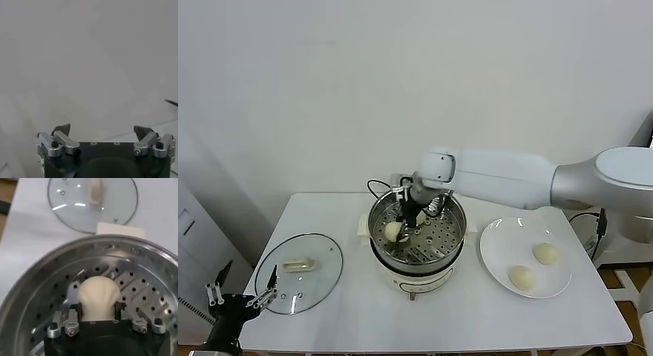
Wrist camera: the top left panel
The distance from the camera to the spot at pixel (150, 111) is 26.9 inches.
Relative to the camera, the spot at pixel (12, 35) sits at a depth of 26.2 inches.
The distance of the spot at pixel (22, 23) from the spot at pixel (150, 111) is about 25.4 inches.
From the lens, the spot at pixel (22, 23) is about 25.7 inches away.
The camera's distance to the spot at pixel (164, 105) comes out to 26.6 inches.
